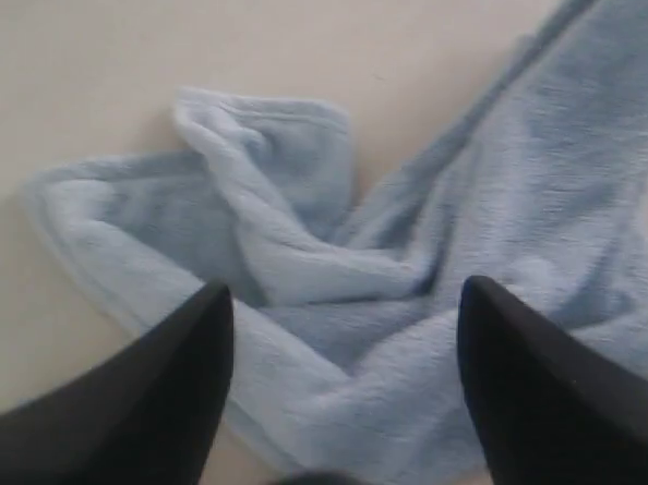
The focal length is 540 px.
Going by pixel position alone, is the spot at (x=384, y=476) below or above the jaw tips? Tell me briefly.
The spot at (x=384, y=476) appears below the jaw tips in the image.

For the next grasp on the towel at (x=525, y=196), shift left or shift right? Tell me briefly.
Measured against the claw, the towel lies right.

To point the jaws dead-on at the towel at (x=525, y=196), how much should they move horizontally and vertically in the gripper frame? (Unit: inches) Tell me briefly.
Shift 4.0 in right and 1.5 in down.

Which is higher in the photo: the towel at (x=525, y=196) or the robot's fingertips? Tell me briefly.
In the photo, the towel at (x=525, y=196) appears higher than the robot's fingertips.

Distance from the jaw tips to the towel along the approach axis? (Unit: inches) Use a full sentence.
In the gripper's forward direction, the gap from the tips to the towel measures 7.6 in.

